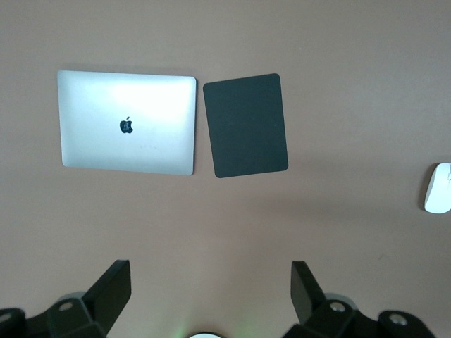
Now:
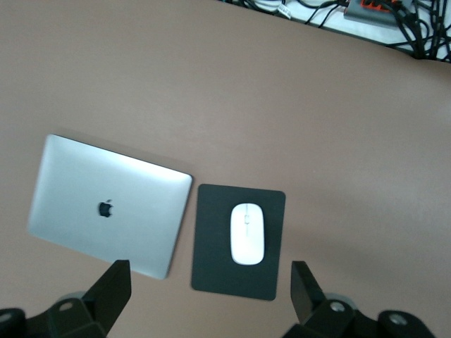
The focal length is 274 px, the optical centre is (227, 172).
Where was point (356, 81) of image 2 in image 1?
out of view
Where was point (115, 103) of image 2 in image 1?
[110, 27]
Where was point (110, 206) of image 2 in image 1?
[130, 122]
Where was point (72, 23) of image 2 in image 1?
out of view
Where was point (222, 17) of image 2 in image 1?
out of view
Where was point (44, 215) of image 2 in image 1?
[74, 146]
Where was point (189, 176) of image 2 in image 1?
[192, 79]
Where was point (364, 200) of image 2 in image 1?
[347, 64]
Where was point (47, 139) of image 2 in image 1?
[58, 76]
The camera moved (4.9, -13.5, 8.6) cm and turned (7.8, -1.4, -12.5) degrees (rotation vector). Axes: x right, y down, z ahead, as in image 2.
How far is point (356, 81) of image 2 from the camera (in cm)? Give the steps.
Same point in image 1: out of view, so can't triangulate
Estimated depth ≈ 47.9 cm
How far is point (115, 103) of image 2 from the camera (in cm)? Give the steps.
Same point in image 1: (110, 27)
Lens distortion: small
With the camera's turn undone = (110, 27) rotated by (-7.8, 1.4, 12.5) degrees = (153, 53)
Disparity in y = 53 − 103 = -50 px
Pixels from centre = 53 − 172 = -119 px
Depth = (focal length × move down − pixels from centre × move ahead) ÷ disparity = (274 × (-13.5) − (-119) × 8.6) ÷ (-50) = (-3699 − (-1023.4)) ÷ (-50) = -2675.6 ÷ (-50) = 53.5 cm
